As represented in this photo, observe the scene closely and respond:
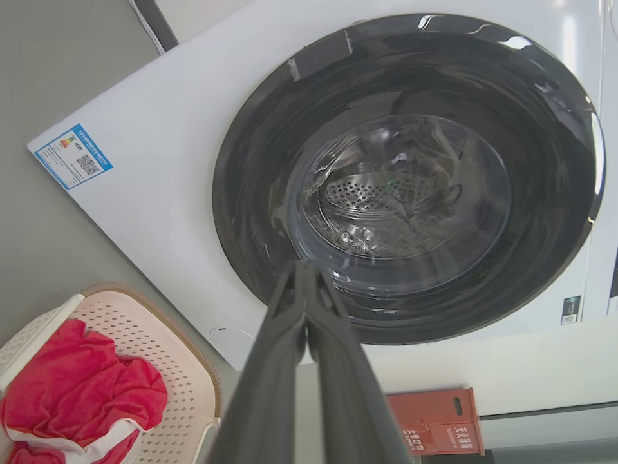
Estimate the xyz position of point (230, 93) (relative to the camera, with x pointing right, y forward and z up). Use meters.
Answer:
(-0.090, 0.366, 0.158)

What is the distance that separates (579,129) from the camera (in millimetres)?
335

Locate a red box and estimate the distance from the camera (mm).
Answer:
(436,421), 1640 mm

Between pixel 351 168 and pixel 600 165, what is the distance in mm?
292

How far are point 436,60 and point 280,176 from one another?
218mm

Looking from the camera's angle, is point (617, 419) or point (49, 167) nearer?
point (49, 167)

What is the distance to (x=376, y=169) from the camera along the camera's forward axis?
44.2cm

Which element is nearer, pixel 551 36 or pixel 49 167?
pixel 551 36

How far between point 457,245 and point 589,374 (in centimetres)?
172.5

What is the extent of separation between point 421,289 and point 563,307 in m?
0.226

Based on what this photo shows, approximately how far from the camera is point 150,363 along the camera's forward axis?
0.471 m

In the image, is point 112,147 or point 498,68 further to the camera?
point 112,147

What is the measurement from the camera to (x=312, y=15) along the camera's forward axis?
315 mm

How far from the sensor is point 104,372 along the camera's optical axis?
1.348ft

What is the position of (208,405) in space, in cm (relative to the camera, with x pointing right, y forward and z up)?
(-15.7, 47.5, -26.8)

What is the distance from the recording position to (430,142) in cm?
40.0

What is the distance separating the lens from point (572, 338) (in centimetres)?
139.8

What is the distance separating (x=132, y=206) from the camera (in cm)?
48.8
